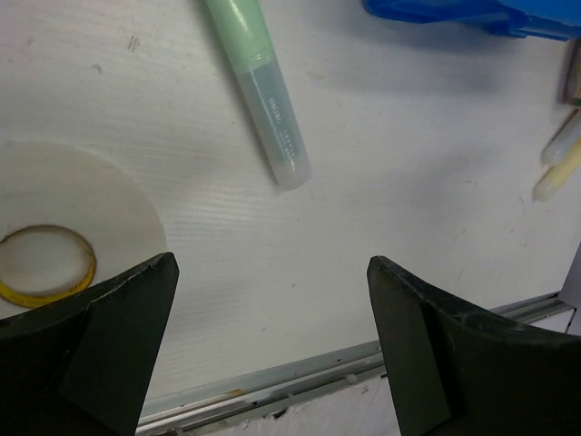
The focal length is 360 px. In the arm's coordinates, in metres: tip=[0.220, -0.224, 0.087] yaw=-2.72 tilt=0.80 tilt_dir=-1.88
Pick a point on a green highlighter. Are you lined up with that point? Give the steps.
Green highlighter: pixel (263, 91)
Going straight down, the gripper lands at: (205, 217)
Error right in the picture ~ 0.029 m
Error up in the picture ~ 0.068 m
Picture right, in the arm's axes = (cos(yaw), sin(yaw)) = (cos(-2.72), sin(-2.72)) = (-0.912, -0.409)
Picture up, in the arm's axes = (-sin(yaw), cos(yaw)) = (0.409, -0.912)
Move = error right * picture right + error up * picture up = 0.029 * (-0.912, -0.409) + 0.068 * (0.409, -0.912) = (0.001, -0.074) m
New position = tip + move = (0.220, -0.224) + (0.001, -0.074) = (0.221, -0.298) m
Distance to move = sqrt(0.001**2 + (-0.074)**2) = 0.074 m
Lined up (within 0.02 m)? 0.074 >= 0.02, so no
